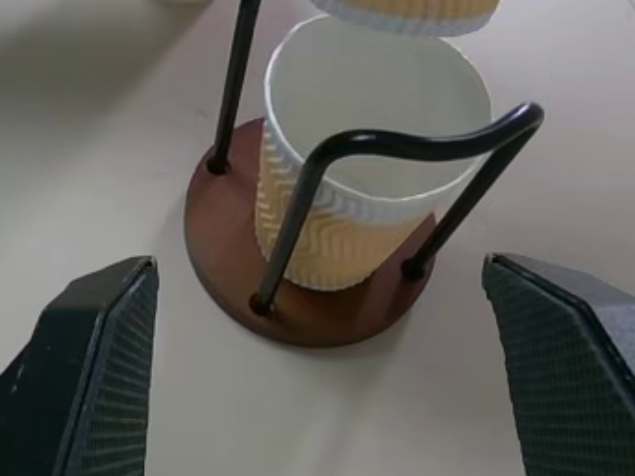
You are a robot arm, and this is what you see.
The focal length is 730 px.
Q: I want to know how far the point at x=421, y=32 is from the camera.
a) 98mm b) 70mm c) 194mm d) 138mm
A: c
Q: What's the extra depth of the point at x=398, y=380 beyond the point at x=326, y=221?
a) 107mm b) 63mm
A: b
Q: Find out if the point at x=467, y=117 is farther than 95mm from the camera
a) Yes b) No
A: a
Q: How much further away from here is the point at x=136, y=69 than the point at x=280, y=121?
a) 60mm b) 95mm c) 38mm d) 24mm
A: b
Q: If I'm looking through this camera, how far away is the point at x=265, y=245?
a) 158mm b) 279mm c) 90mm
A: b
